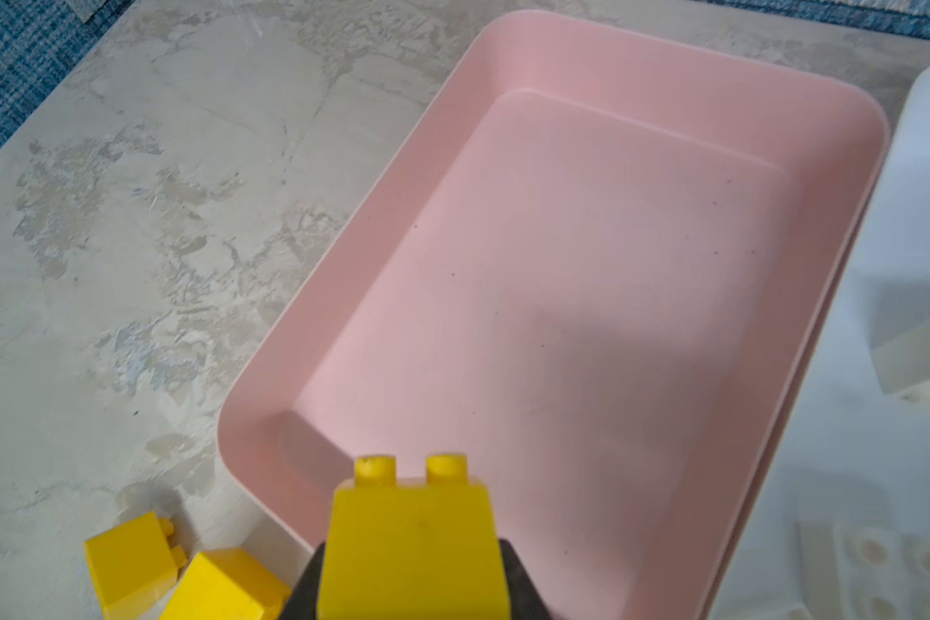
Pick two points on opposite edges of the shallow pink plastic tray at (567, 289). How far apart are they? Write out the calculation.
Actual size ≈ 18.9 cm
Edges: (366, 197), (784, 427)
Size in pixels = √((784 - 366)² + (427 - 197)²) = 477 px
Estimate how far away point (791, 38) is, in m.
0.245
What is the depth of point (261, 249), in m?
0.266
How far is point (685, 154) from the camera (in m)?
0.228
